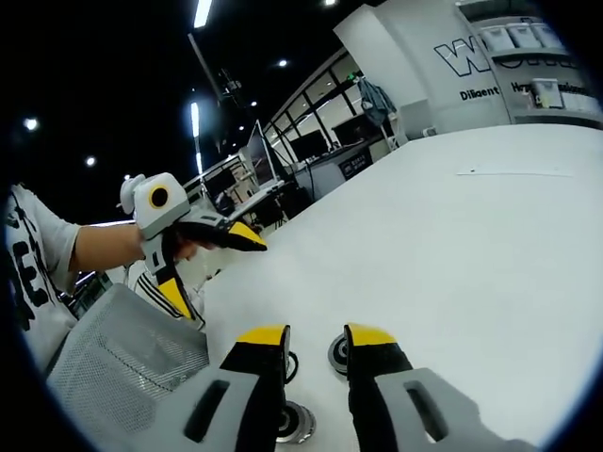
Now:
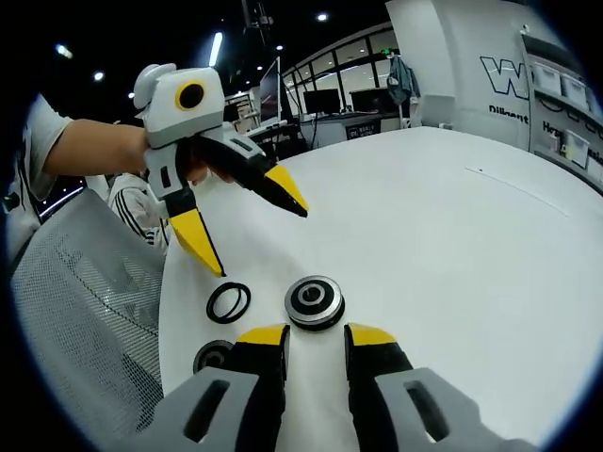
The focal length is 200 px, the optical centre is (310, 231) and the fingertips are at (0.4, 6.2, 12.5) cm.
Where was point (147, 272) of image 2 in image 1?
[188, 350]
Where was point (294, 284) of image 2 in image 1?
[332, 341]
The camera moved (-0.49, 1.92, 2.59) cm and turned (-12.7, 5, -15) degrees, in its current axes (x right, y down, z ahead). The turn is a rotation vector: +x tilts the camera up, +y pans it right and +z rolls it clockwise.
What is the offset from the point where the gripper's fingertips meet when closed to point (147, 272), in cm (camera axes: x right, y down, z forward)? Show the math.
Same point in image 1: (188, 350)
Lens distortion: too large to triangulate
Estimated depth ≈ 22.2 cm
Right of the camera ≈ -24.7 cm
Down from the camera ≈ 6.2 cm
Offset = (right, down, depth) − fingertips = (-24.7, 6.2, 22.2) − (0.4, 6.2, 12.5) = (-25.1, 0.0, 9.7) cm
Would closing now pinch that exact spot? no
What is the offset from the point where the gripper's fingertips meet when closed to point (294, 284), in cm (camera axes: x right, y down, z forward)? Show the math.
Same point in image 1: (332, 341)
Lens distortion: too large to triangulate
Estimated depth ≈ 14.9 cm
Right of the camera ≈ -1.2 cm
Down from the camera ≈ 4.1 cm
Offset = (right, down, depth) − fingertips = (-1.2, 4.1, 14.9) − (0.4, 6.2, 12.5) = (-1.6, -2.1, 2.4) cm
Would closing now pinch that exact spot? no
